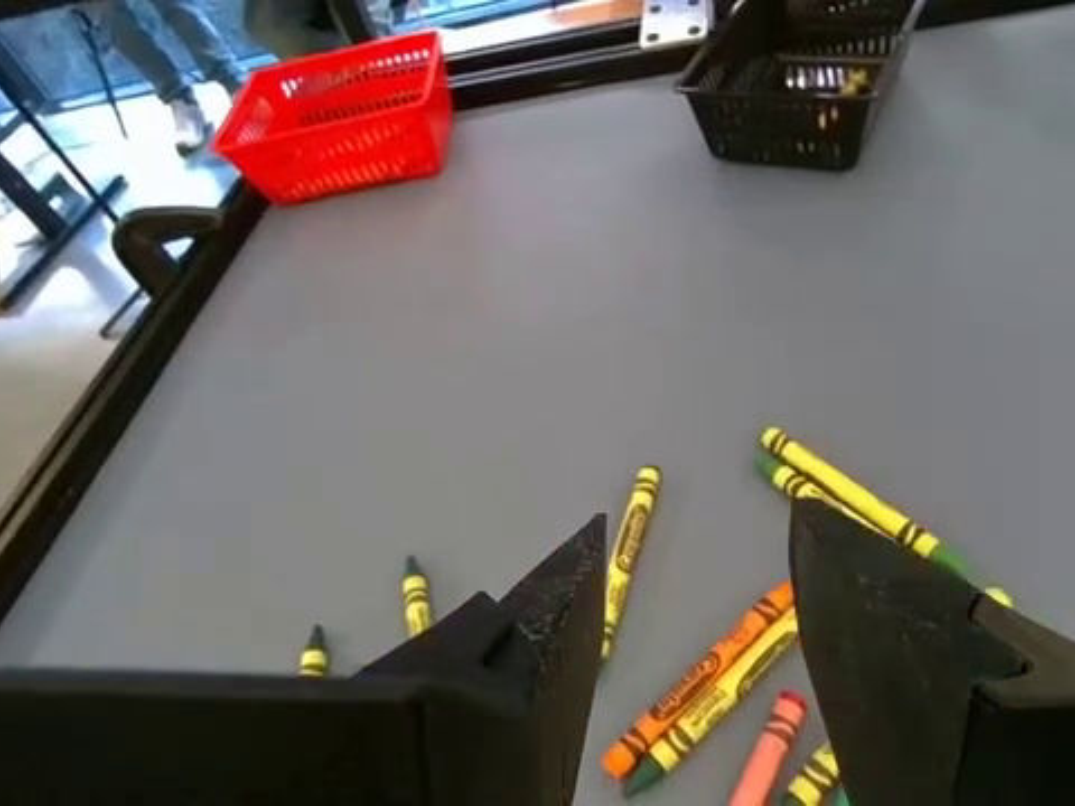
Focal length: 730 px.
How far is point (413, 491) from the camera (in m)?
0.316
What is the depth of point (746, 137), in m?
0.419
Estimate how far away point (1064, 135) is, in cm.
39.4
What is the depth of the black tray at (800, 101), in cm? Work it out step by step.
True size: about 11.7 cm
Opposite edges: (675, 86), (890, 86)
Apparent size = 890 - 675 = 215 px
Distance = focal length * true size / apparent size = 730 * 11.7 / 215 = 39.7 cm
